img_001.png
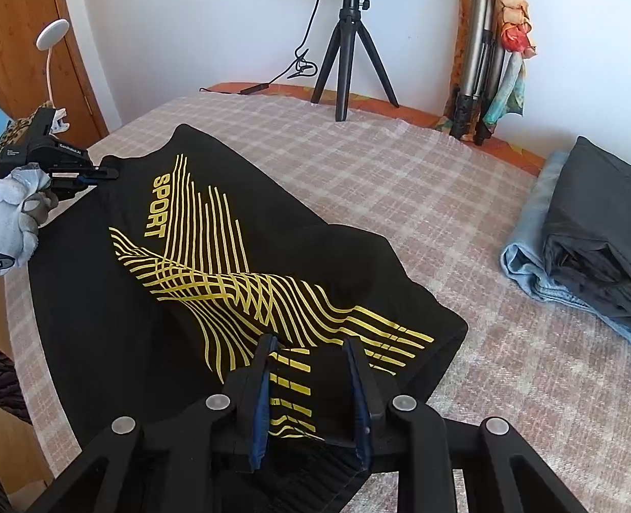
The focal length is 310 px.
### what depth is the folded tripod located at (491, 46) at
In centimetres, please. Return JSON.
{"answer_cm": 27.7}

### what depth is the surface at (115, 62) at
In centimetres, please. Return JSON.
{"answer_cm": 107.9}

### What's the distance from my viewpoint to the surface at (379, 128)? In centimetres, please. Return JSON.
{"answer_cm": 39.8}

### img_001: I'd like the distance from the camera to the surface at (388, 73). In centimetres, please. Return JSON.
{"answer_cm": 45.5}

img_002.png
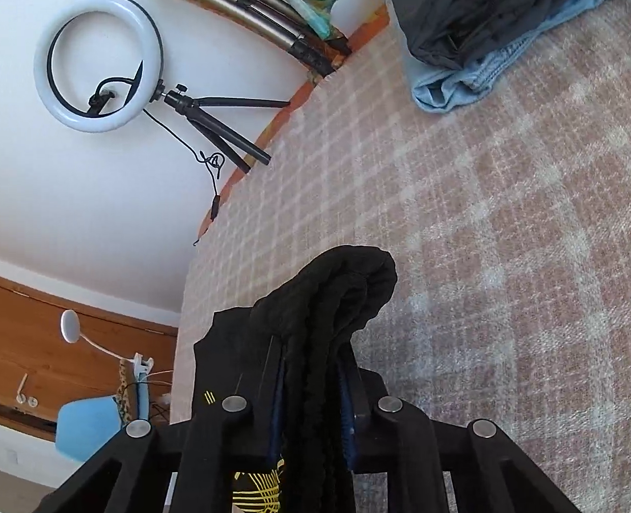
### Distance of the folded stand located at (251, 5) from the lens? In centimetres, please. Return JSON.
{"answer_cm": 28.8}

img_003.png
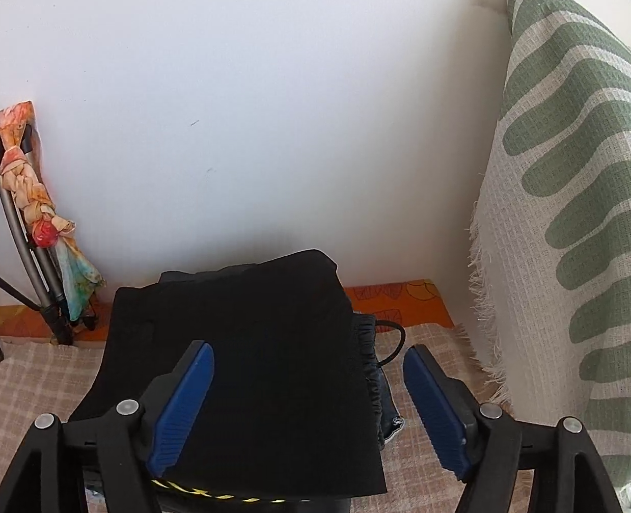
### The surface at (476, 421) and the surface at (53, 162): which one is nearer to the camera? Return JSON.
{"answer": "surface at (476, 421)"}

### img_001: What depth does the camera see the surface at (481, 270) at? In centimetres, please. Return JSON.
{"answer_cm": 23.3}

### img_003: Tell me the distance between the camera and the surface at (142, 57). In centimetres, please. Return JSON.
{"answer_cm": 22.6}

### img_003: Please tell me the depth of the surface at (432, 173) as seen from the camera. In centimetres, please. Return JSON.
{"answer_cm": 33.1}

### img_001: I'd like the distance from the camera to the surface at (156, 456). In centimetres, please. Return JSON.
{"answer_cm": 6.0}

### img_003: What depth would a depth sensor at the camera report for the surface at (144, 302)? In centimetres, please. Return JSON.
{"answer_cm": 27.5}

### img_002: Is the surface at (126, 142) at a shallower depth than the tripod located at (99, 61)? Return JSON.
{"answer": false}

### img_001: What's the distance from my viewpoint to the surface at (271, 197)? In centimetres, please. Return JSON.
{"answer_cm": 28.3}

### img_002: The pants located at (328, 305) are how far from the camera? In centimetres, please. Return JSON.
{"answer_cm": 10.2}

